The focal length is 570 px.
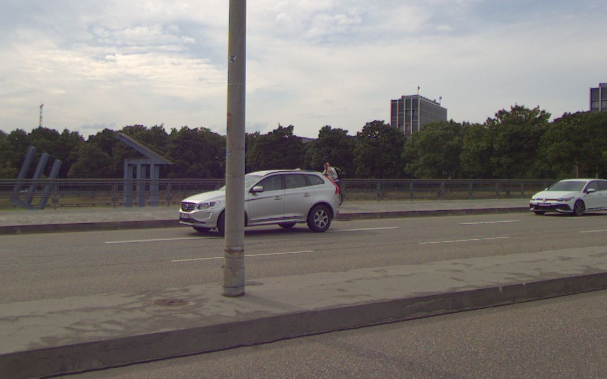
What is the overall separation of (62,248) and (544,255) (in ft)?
25.2

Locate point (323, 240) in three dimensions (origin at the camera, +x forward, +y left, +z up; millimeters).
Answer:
(11958, -365, -996)

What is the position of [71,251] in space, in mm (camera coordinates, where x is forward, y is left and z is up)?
(9497, 3997, -1034)

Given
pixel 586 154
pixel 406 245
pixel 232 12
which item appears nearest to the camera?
pixel 232 12

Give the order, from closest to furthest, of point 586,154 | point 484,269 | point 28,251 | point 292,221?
point 484,269 < point 28,251 < point 292,221 < point 586,154

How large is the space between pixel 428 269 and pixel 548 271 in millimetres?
1497

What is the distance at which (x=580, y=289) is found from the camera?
708 cm

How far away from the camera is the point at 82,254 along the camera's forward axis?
9173mm

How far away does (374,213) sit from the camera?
21.9m

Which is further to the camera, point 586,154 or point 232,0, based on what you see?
point 586,154

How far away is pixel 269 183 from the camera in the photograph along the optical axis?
15.3 metres

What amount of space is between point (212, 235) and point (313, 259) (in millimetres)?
4421

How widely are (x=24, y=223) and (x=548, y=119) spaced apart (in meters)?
79.8

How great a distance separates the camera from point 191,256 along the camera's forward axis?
915 cm

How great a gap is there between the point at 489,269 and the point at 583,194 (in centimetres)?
2014

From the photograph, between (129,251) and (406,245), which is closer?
(129,251)

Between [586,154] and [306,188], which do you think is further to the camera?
[586,154]

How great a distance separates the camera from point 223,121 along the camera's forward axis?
17.7 feet

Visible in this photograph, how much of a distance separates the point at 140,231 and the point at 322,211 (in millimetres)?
5223

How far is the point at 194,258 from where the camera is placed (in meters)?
8.83

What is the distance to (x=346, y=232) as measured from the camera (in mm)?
14088

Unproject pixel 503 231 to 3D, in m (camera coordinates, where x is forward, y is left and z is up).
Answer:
(14.68, -4.68, -0.94)

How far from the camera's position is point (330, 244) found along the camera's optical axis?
36.8 feet
